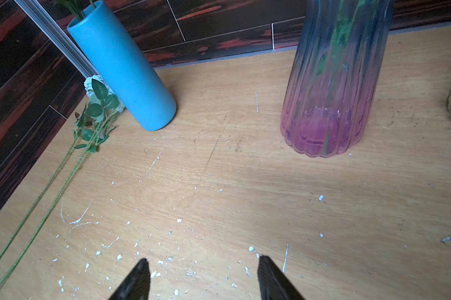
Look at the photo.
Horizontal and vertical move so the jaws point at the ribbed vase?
Getting the TCP in line with the ribbed vase takes 0.135 m to the right and 0.069 m up.
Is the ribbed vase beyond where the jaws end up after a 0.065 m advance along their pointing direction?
Yes.
